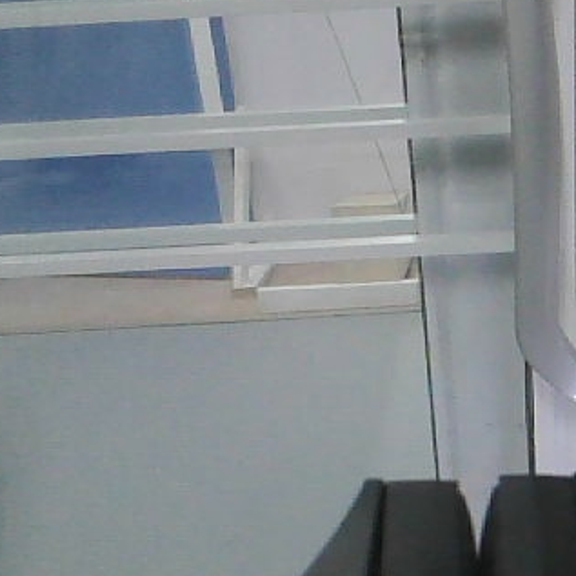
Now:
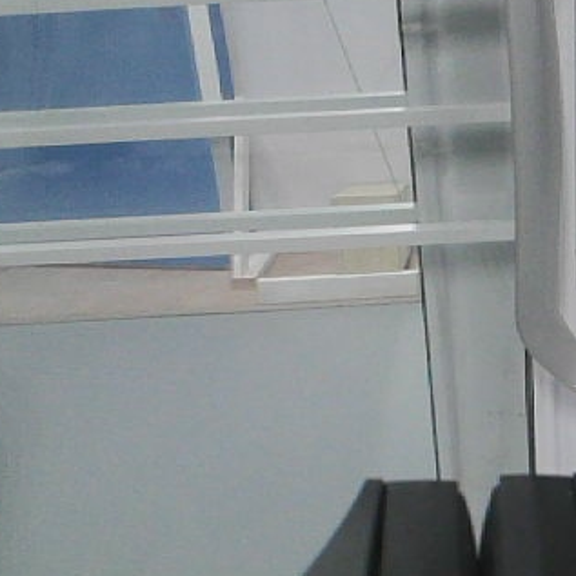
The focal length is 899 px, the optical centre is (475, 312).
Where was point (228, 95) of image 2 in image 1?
[229, 107]
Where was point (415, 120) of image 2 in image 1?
[415, 132]
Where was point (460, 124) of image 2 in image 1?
[460, 136]
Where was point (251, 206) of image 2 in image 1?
[252, 217]
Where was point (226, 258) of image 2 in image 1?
[226, 269]
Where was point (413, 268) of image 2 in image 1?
[413, 277]
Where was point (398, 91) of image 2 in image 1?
[399, 103]
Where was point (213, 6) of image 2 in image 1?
[215, 19]
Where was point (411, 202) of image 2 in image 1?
[411, 213]
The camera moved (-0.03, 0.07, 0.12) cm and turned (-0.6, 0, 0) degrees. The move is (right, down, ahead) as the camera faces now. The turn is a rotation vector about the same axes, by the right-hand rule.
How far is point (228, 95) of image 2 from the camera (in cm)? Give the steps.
Match in image 1: (229, 107)
Lens distortion: small
Corrected for the turn = (229, 107) rotated by (0.6, 0, 0) degrees = (228, 97)
Parallax in y = 97 − 95 = 2 px, too small to triangulate
Depth by eye ≈ 49.6 cm
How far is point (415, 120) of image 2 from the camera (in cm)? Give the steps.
Match in image 1: (415, 132)
Lens distortion: small
Corrected for the turn = (415, 132) rotated by (0.6, 0, 0) degrees = (415, 122)
Parallax in y = 122 − 120 = 2 px, too small to triangulate
Depth by eye ≈ 48.1 cm
